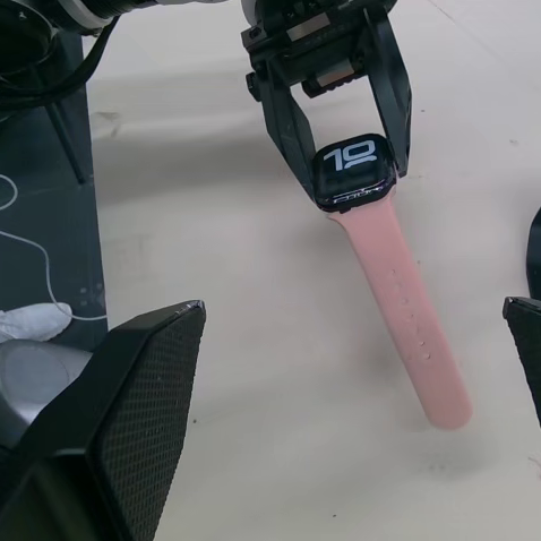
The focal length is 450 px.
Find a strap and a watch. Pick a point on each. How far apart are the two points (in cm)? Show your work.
Strap: at (405, 321), depth ≈ 17.8 cm
Watch: at (353, 171), depth ≈ 18.1 cm
Difference in the image plane ≈ 6.4 cm
Depth difference = 18.1 − 17.8 = 0.3 cm
Distance = √(difference in the image plane² + depth difference²) = √(6.4² + 0.3²) = 6.4 cm
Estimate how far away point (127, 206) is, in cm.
30.7
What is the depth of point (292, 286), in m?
0.259
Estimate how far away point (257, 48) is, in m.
0.198
